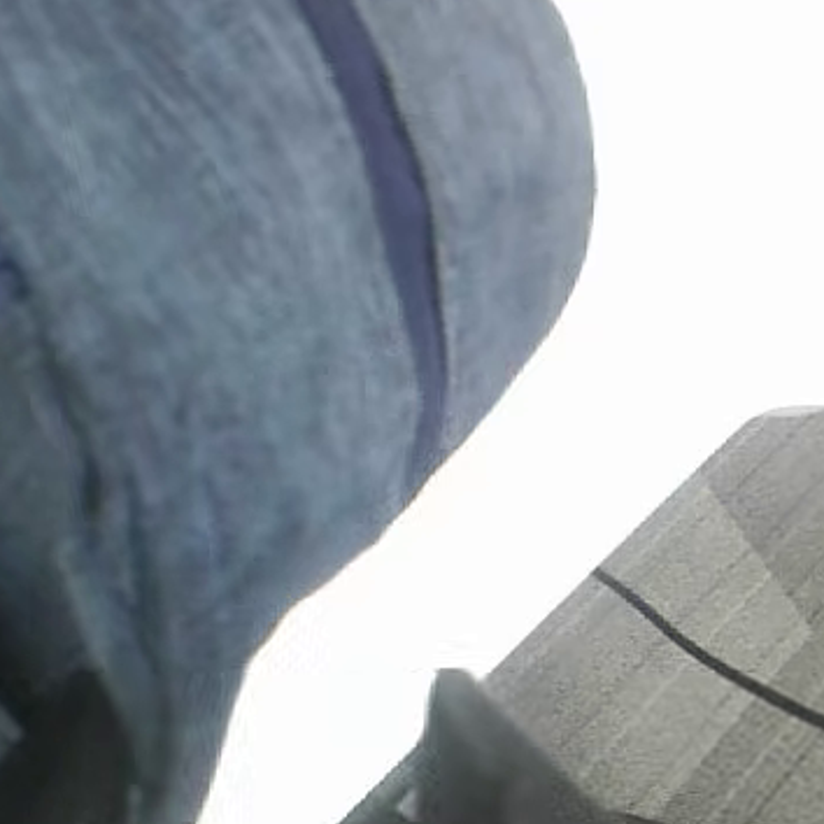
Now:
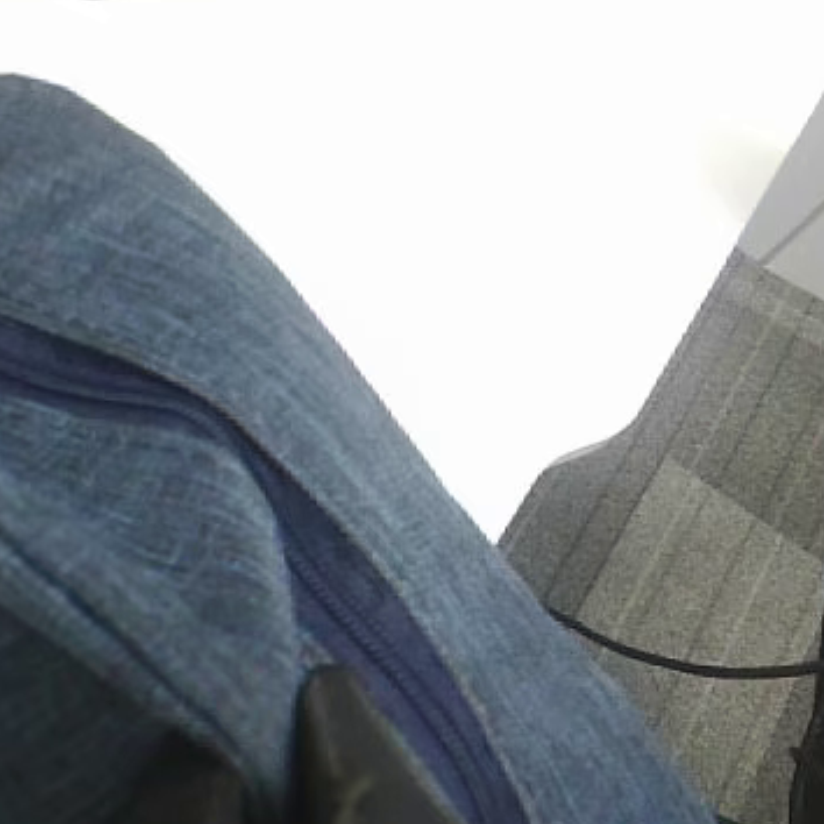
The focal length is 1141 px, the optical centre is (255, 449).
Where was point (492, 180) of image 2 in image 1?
[812, 9]
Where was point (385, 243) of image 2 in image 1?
[662, 35]
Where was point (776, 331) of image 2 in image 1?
out of view
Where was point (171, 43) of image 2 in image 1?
out of view
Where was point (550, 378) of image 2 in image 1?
[811, 290]
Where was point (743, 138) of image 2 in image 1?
out of view
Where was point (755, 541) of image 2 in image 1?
[750, 562]
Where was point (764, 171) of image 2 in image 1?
out of view
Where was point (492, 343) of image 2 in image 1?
[755, 218]
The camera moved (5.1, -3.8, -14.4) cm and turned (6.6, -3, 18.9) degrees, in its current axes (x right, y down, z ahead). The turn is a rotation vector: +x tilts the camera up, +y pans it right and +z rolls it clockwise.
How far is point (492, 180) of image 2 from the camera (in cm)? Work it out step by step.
Same point in image 1: (812, 9)
Lens distortion: small
Without the rotation = (812, 9) rotated by (-6.6, 3, -18.9) degrees = (710, -16)
Disparity in x = 710 - 492 = 218 px
Pixels from centre = 710 - 255 = 455 px
Depth = (focal length * move right - pixels from centre * move ahead) / disparity = (1141 * 5.1 - 455 * (-14.4)) / 218 = (5819.1 - (-6552)) / 218 = 12371.1 / 218 = 56.7 cm
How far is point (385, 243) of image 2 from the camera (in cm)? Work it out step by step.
Same point in image 1: (662, 35)
Lens distortion: small
Without the rotation = (662, 35) rotated by (-6.6, 3, -18.9) degrees = (579, 56)
Disparity in x = 579 - 385 = 194 px
Pixels from centre = 579 - 255 = 324 px
Depth = (focal length * move right - pixels from centre * move ahead) / disparity = (1141 * 5.1 - 324 * (-14.4)) / 194 = (5819.1 - (-4665.6)) / 194 = 10484.7 / 194 = 54.0 cm
